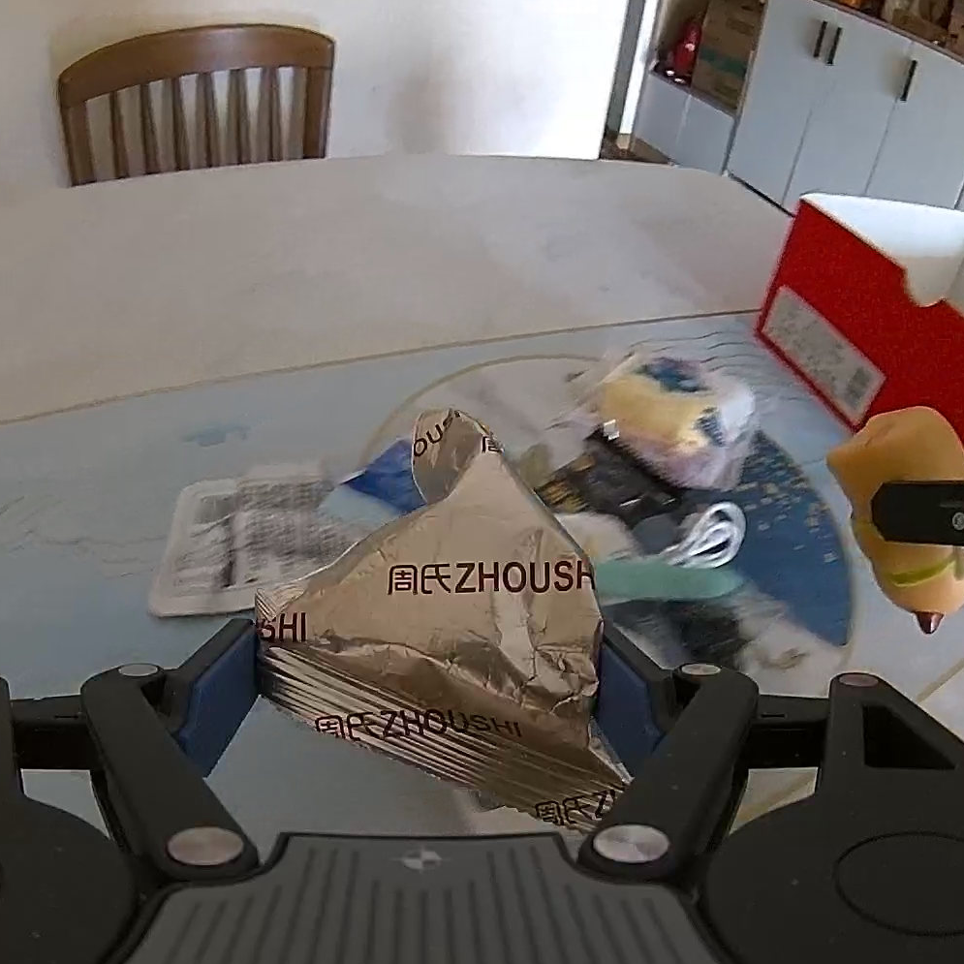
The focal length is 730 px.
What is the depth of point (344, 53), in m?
1.107
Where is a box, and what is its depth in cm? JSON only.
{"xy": [730, 29], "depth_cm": 223.9}
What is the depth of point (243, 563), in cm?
27.0
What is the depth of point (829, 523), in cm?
33.5
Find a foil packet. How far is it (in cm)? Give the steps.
Pixel: (446, 645)
Endpoints: (384, 753), (577, 543)
Size in the image = sqrt((577 - 384)^2 + (753 - 543)^2) = 285 px
Actual size ≈ 5.7 cm
Distance from the camera = focal length * actual size / size in the image = 730 * 5.7 / 285 = 14.6 cm
